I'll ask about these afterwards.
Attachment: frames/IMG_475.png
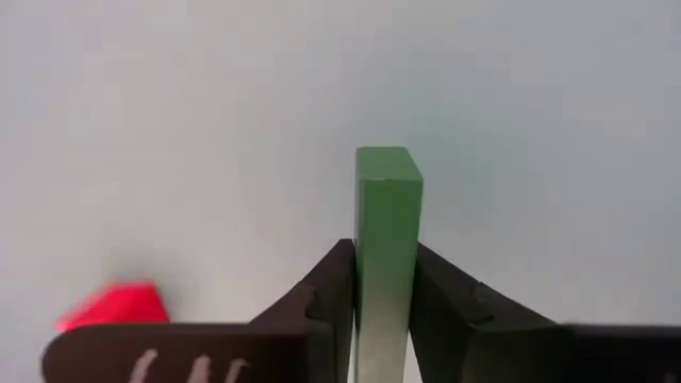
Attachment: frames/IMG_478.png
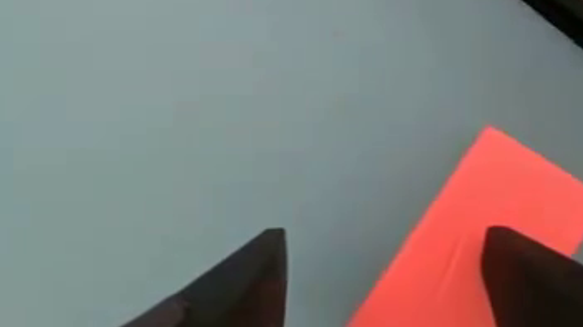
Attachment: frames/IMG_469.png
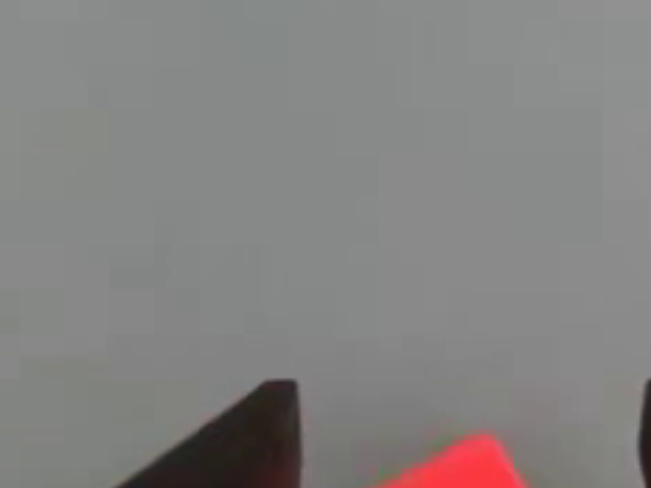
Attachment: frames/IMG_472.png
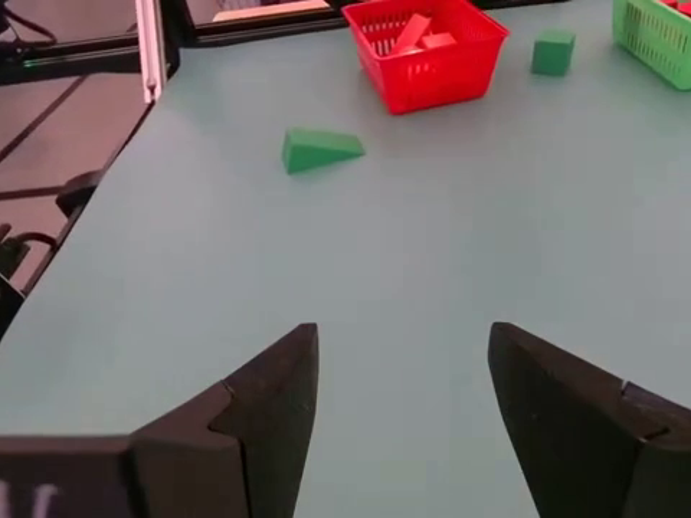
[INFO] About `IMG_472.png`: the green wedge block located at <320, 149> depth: 14 inches
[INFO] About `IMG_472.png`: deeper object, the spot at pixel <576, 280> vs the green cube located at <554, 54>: the green cube located at <554, 54>
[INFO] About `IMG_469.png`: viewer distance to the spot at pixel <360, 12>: 7 inches
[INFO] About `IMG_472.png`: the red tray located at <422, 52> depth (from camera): 14 inches
